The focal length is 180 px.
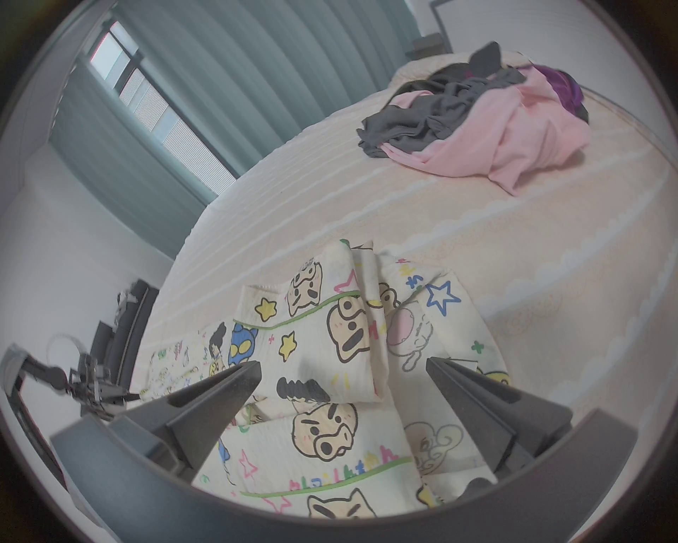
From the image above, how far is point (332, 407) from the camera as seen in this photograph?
10.1cm

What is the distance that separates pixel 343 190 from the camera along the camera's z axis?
0.269 meters

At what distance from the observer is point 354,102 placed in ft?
3.302

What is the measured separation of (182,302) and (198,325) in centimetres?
20.1

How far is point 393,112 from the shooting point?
205mm

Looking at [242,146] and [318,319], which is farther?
[242,146]

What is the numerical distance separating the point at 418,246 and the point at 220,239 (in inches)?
20.62

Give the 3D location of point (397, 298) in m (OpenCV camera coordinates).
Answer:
(0.041, 0.019, 0.124)

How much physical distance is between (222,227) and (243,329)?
1.733 feet

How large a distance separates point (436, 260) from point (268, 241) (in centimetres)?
25.7

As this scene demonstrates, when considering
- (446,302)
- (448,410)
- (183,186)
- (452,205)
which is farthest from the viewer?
(183,186)

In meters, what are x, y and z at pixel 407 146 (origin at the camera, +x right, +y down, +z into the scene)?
(0.094, -0.171, 0.213)

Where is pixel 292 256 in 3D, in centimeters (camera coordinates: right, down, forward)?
(-6.2, -2.0, 23.8)

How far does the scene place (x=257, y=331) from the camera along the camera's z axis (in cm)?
15.4

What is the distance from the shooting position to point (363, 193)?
0.238m

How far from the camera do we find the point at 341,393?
9.2 cm

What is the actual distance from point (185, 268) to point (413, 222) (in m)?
0.769

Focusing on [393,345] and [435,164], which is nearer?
[393,345]

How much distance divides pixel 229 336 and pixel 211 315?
4.89 inches

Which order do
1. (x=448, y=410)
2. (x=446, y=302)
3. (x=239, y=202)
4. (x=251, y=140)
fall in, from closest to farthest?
(x=448, y=410), (x=446, y=302), (x=239, y=202), (x=251, y=140)

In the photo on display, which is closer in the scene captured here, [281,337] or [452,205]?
[281,337]

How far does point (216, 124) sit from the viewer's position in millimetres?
976

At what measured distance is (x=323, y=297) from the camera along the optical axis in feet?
0.410
